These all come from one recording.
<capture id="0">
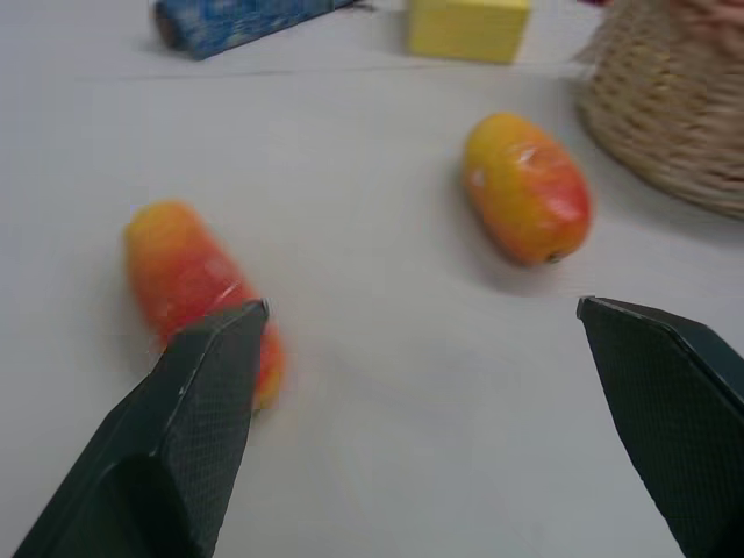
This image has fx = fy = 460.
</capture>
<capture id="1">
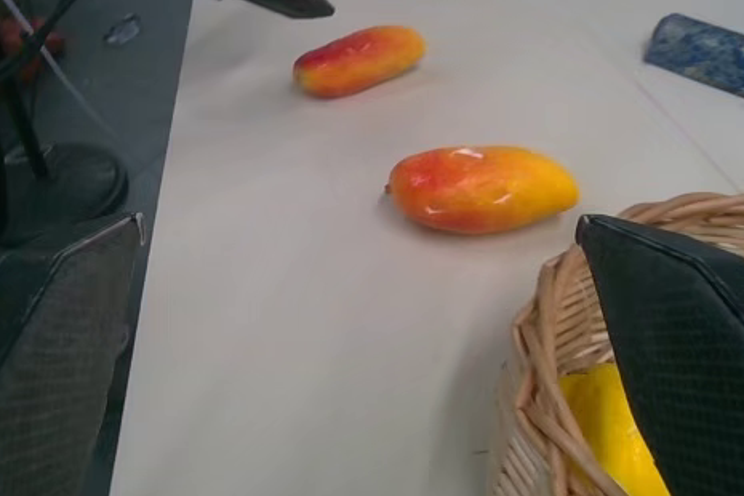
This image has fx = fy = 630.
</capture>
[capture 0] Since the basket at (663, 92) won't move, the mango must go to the right in the image to meet it.
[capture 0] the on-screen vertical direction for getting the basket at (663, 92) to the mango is down
